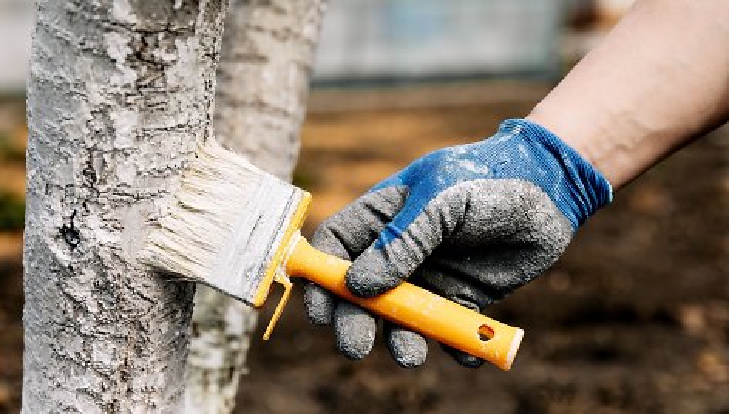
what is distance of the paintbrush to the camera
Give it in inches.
36.5 inches
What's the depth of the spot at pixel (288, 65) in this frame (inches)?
47.2 inches
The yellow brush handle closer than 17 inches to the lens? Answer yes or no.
No
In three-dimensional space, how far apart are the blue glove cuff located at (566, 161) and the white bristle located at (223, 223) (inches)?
9.8 inches
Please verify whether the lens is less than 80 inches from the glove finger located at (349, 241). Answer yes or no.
Yes
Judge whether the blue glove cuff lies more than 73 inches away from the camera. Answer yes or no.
No
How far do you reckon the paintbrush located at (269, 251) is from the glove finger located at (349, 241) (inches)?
4.1 inches
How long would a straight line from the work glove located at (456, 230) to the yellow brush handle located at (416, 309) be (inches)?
2.5 inches
